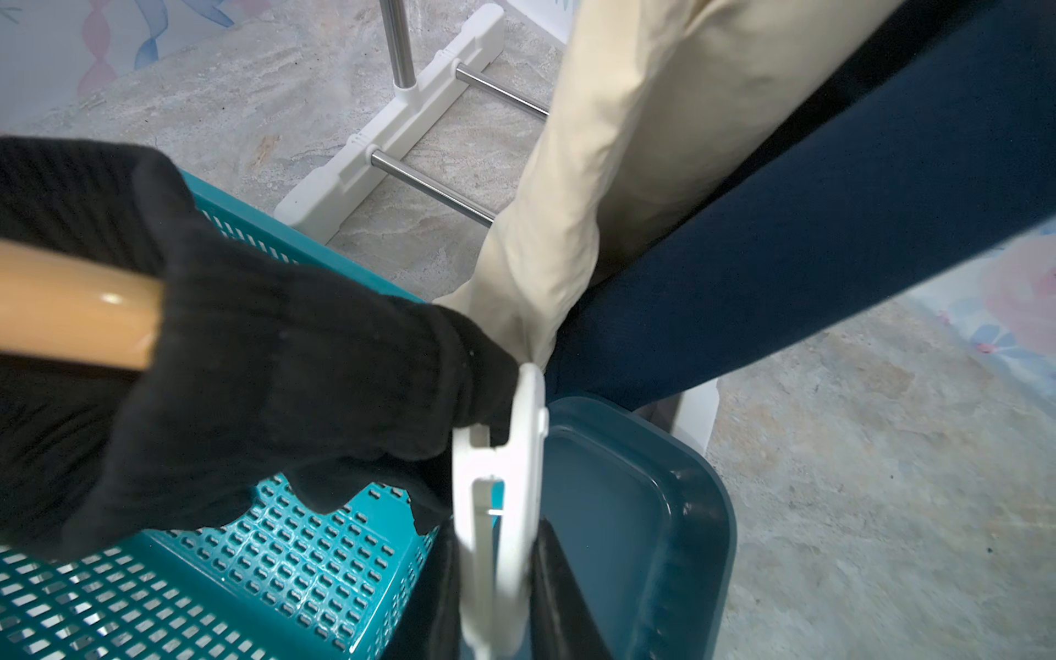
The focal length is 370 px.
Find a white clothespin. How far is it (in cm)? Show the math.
Position in the image: (485, 620)
Opposite edges: (453, 506), (539, 515)
Size in pixels = √((539 - 453)² + (515 - 506)²) = 86 px
Actual size ≈ 2.0 cm
Distance = focal length · actual size / size in pixels = 370 · 2.0 / 86 = 8.6 cm
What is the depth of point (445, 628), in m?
0.071
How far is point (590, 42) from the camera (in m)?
0.083
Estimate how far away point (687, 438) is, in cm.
29.9
